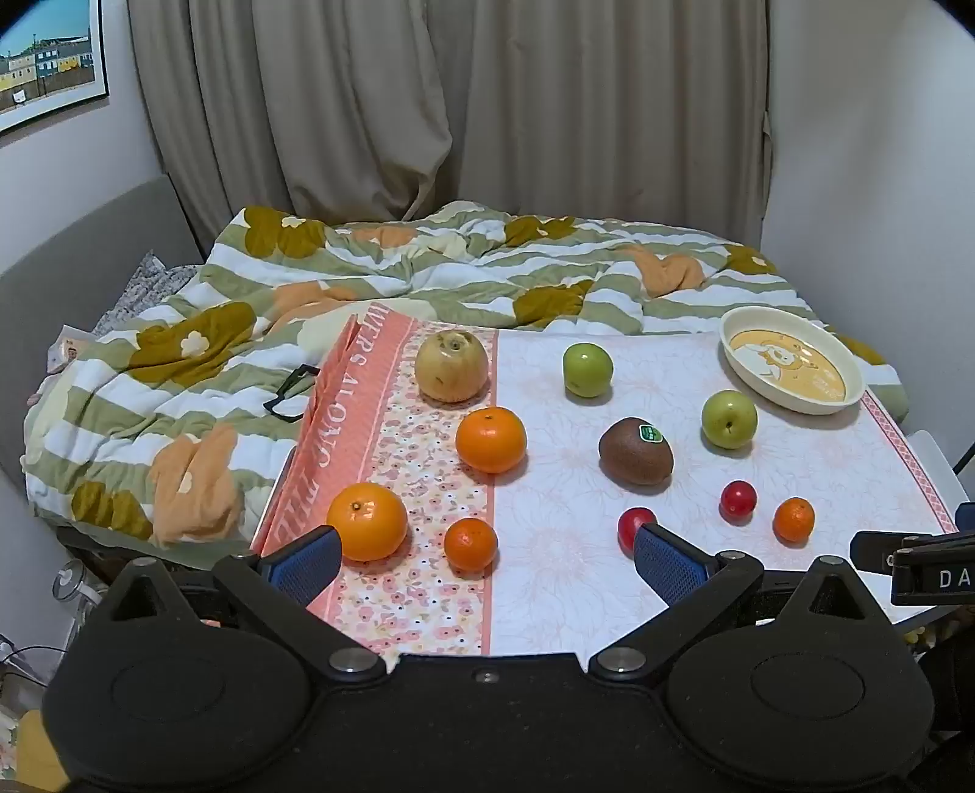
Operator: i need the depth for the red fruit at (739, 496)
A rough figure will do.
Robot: It's about 318mm away.
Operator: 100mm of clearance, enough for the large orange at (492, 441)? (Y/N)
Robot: Y
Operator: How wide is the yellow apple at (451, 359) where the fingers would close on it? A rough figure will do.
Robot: About 70mm.
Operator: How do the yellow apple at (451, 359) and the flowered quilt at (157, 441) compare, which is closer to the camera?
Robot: Should be the yellow apple.
